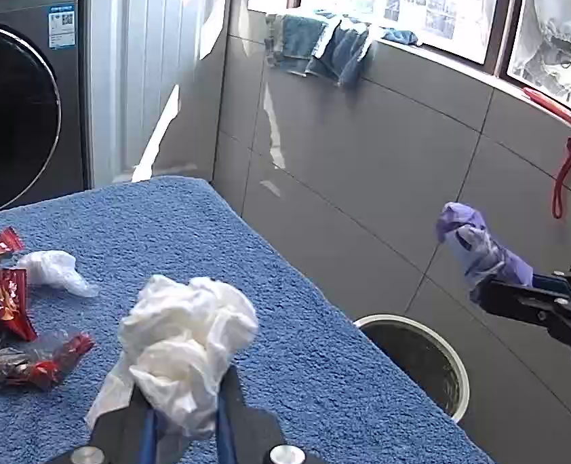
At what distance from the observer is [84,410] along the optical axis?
0.253m

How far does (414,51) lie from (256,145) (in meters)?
0.557

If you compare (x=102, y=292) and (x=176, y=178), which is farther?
(x=176, y=178)

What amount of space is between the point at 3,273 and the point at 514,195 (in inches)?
28.38

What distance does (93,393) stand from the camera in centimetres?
26.7

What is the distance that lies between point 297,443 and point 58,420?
0.571 ft

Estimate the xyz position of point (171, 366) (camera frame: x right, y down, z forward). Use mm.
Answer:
(-28, 34, 98)

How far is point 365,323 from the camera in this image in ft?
2.342

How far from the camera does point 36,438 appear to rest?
221 millimetres

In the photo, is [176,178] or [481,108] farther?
[481,108]

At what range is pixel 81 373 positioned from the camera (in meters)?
0.278

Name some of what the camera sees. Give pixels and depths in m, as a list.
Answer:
- crumpled white tissue [187, 340]: 0.107 m
- white cabinet [153, 49]: 0.989 m
- small white wad [58, 269]: 0.327 m

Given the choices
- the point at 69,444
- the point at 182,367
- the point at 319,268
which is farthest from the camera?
the point at 319,268

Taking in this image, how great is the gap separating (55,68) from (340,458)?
95.7 cm

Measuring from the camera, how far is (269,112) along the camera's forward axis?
1.074 metres

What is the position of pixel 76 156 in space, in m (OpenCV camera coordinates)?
(-0.528, -0.206, 0.963)

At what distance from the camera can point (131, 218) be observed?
45.9cm

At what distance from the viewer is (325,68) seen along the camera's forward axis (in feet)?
2.816
